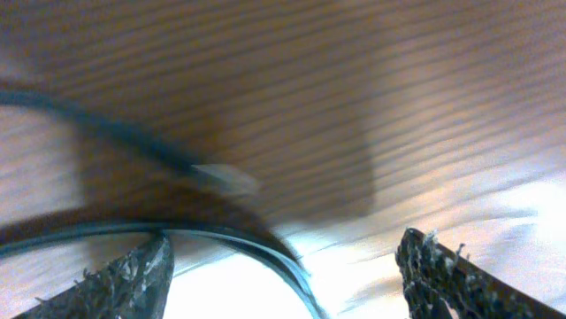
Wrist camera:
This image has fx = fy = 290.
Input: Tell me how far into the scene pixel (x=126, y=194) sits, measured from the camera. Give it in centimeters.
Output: around 9.6 centimeters
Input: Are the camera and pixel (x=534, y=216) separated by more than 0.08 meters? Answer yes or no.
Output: yes
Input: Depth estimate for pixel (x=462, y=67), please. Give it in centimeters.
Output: around 11.4 centimeters
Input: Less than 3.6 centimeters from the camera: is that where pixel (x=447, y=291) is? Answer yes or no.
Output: no
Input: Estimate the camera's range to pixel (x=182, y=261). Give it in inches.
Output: around 4.0 inches
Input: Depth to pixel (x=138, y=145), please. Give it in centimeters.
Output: around 9.4 centimeters
